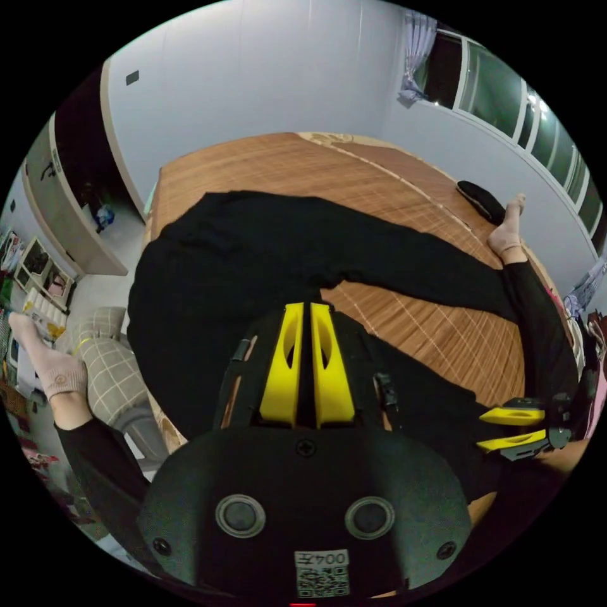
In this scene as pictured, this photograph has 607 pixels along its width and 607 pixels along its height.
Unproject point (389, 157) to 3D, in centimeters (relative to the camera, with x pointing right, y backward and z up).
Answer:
(54.7, -83.3, 98.4)

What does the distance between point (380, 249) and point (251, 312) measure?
0.30m

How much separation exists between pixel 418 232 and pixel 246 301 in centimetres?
47.0

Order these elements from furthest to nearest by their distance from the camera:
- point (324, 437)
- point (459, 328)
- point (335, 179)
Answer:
1. point (335, 179)
2. point (459, 328)
3. point (324, 437)

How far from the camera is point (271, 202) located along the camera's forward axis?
415mm

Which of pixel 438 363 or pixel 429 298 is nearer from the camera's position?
pixel 438 363

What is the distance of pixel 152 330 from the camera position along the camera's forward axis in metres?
0.24

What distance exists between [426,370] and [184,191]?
0.87 meters

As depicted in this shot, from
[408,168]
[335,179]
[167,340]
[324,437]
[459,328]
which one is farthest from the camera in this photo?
[408,168]

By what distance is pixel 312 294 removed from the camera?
0.926 feet

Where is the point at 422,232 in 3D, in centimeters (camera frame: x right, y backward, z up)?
(32.8, -41.2, 21.5)

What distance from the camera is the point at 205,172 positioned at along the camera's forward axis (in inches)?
22.58

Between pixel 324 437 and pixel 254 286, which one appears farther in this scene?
pixel 254 286

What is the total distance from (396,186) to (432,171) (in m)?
0.81

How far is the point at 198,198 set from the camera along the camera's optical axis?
1.469ft

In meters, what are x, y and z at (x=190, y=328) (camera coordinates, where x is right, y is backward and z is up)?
(-0.179, -0.245, -0.030)

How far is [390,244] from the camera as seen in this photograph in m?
0.37

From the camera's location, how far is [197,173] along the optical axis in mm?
571

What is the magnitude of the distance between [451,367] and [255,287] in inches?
14.77

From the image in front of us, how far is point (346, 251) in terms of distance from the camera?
342 mm

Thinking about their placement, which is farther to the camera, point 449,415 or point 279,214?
point 279,214

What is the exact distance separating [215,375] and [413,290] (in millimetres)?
372

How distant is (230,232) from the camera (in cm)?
34.5
